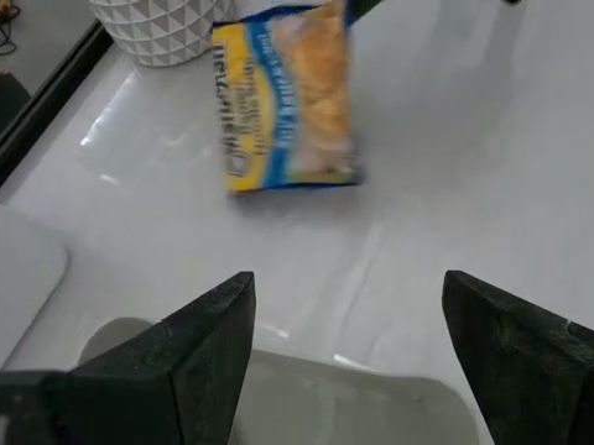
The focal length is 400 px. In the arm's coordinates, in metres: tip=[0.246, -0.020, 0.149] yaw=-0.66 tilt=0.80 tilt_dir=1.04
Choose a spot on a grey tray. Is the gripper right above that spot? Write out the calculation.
Grey tray: at (324, 383)
Where the gripper would land: (365, 364)
Error right in the picture ≈ -0.026 m
Error up in the picture ≈ -0.011 m
Picture right, in the arm's axes = (cos(yaw), sin(yaw)) = (cos(-0.66), sin(-0.66)) = (0.790, -0.613)
Picture up, in the arm's axes = (-sin(yaw), cos(yaw)) = (0.613, 0.790)
Move = error right × picture right + error up × picture up = -0.026 × (0.790, -0.613) + (-0.011) × (0.613, 0.790) = (-0.027, 0.007) m
Target = tip + move = (0.246, -0.020) + (-0.027, 0.007) = (0.219, -0.013) m
Length of the move = √((-0.027)² + 0.007²) = 0.028 m
Lined up (within 0.02 m)? 0.028 ≥ 0.02, so no
